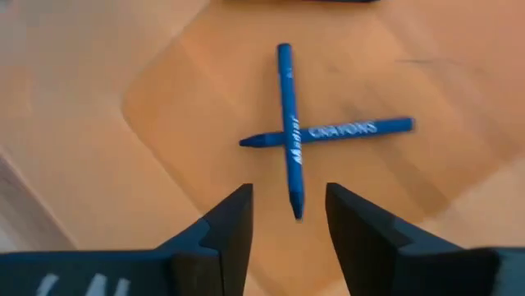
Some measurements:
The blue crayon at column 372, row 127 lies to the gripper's right.
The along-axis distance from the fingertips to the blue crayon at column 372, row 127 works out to three centimetres.
